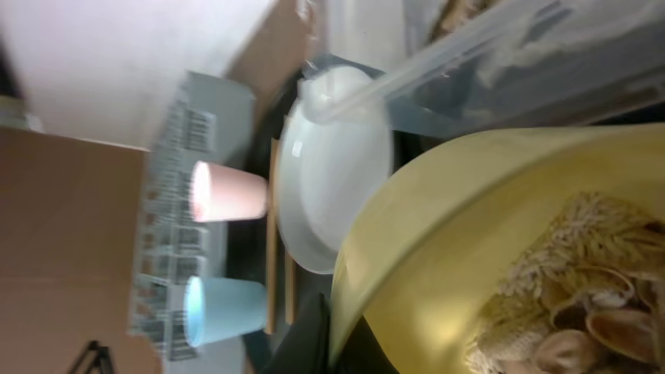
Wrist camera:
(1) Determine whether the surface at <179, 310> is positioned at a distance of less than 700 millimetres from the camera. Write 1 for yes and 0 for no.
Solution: 1
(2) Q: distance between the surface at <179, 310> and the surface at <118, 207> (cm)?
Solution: about 77.1 centimetres
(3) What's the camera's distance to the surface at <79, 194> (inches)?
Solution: about 39.4 inches
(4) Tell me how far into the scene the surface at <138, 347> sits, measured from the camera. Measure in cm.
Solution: about 100.1 centimetres
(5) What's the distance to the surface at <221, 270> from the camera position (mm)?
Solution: about 479 millimetres
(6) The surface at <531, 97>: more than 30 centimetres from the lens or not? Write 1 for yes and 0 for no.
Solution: 0
